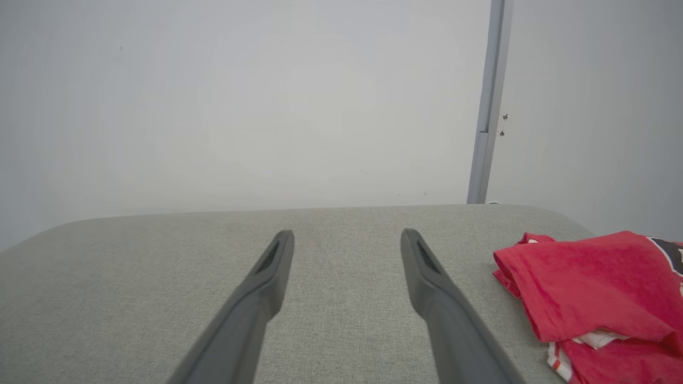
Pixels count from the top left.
Tell me how far into the scene the garment sits, measured from the camera. Don't guess: give none if it isn't shown. -> 22 centimeters.
Judging by depth only, is the spot at (x=357, y=134) nearer to the viewer than the spot at (x=414, y=354)? Return a boolean. -> False
Distance of the spot at (x=101, y=232) from camera < 20 centimeters? Return a boolean. -> False
